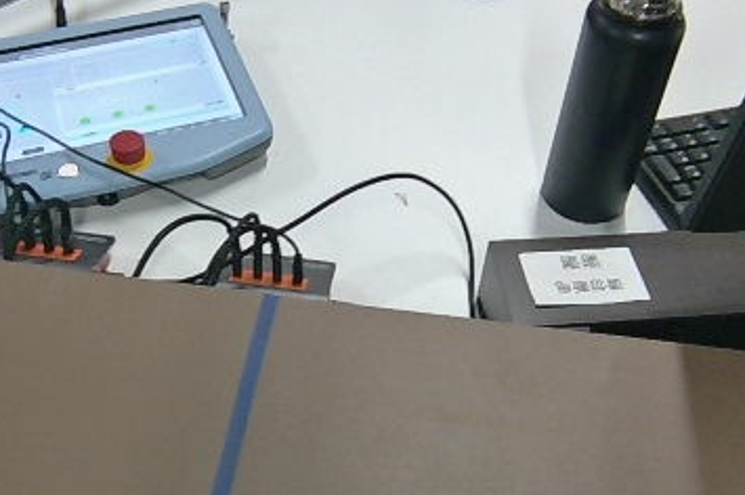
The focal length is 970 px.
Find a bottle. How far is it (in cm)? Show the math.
Pixel: (630, 38)
Edges: (573, 64), (662, 94)
Apparent span = sqrt((662 - 573)^2 + (94 - 64)^2) = 94 px
True span: about 6.7 cm
Depth = focal length * true span / apparent span = 970 * 6.7 / 94 = 69.1 cm
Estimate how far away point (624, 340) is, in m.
0.58
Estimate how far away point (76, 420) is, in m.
0.54
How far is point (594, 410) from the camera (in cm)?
55.3
